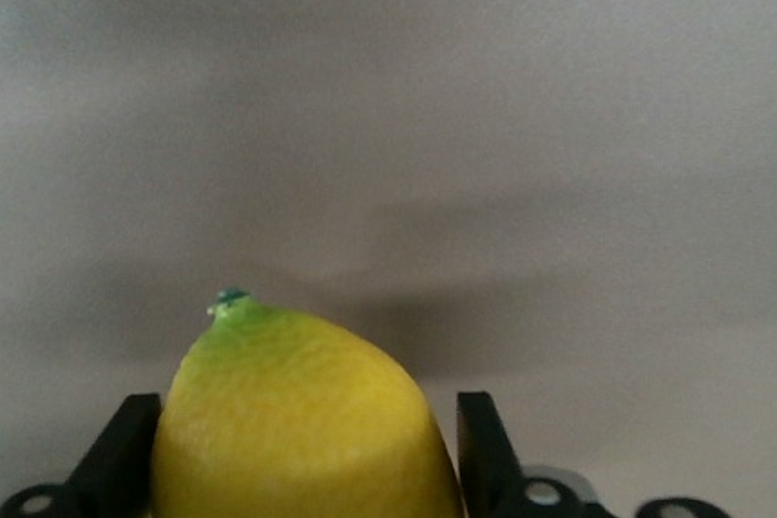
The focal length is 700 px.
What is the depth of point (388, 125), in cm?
17.0
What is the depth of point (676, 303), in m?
0.18
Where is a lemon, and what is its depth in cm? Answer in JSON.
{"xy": [305, 480], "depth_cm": 11.8}
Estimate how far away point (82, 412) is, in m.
0.21
